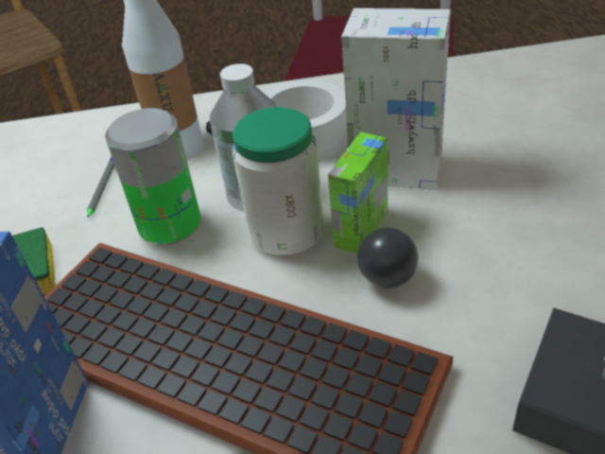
How far does the box at (x=358, y=191) lie from the point of view of this shot?
=> approximately 0.570 metres
I'm trying to figure out how much farther back the spot at (x=325, y=166) is than the can at (x=154, y=175). Any idea?
=> approximately 0.133 metres
What distance separates the spot at (x=319, y=239) from the camera?
=> approximately 0.628 metres
Between the spot at (x=540, y=335) and the pen at (x=100, y=187), how much farther out is the latter?
=> approximately 0.194 metres
Looking at this photo, what's the depth of the spot at (x=353, y=351)?
=> approximately 0.512 metres
What depth does the camera see the spot at (x=52, y=436) at?
=> approximately 0.474 metres
